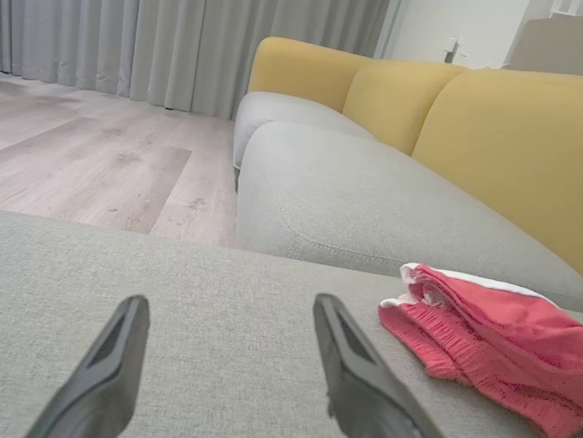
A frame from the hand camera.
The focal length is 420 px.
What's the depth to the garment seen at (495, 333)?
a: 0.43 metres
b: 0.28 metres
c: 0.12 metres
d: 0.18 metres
b: 0.28 metres

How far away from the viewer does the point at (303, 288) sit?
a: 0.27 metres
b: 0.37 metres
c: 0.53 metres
b: 0.37 metres

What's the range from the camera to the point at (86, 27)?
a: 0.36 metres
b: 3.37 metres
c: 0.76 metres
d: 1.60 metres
b: 3.37 metres

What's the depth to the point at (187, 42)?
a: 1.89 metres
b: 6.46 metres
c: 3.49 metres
c: 3.49 metres

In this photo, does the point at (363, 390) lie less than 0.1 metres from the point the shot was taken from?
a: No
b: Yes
b: Yes

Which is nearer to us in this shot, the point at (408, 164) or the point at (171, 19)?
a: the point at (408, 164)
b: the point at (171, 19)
a: the point at (408, 164)

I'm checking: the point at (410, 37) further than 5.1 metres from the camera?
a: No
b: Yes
a: No

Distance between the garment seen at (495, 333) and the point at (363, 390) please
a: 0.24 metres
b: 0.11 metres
a: 0.24 metres

